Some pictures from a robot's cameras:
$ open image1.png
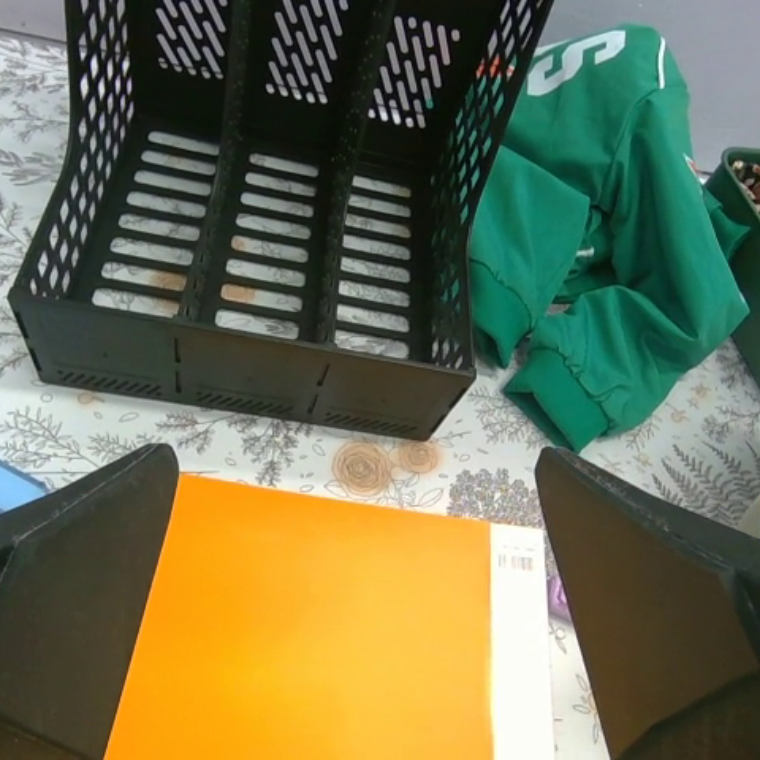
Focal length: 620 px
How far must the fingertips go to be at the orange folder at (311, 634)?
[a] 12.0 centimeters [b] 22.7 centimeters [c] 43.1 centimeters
[b]

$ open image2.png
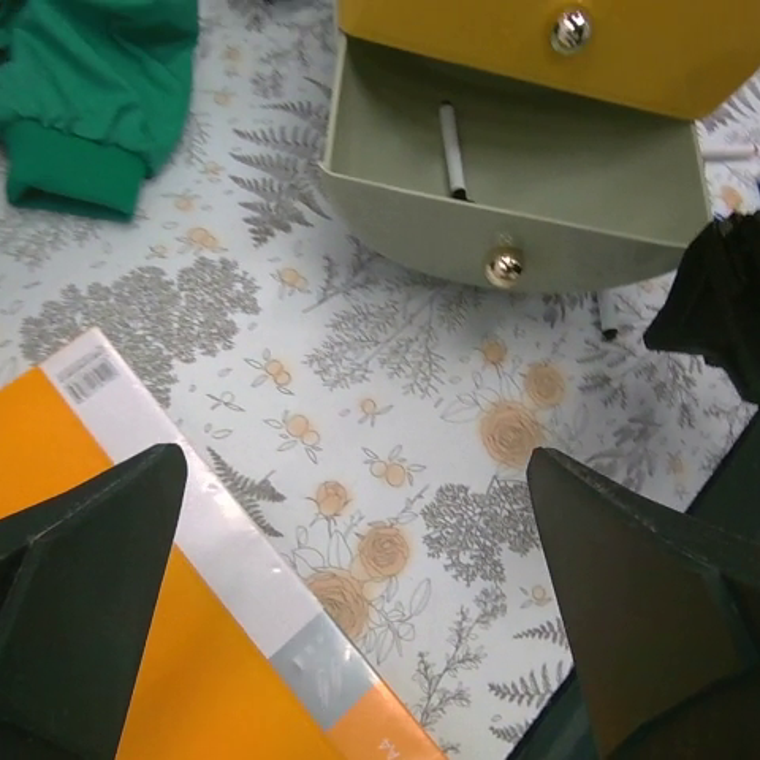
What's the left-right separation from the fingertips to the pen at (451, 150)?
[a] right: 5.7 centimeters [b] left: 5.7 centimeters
[a]

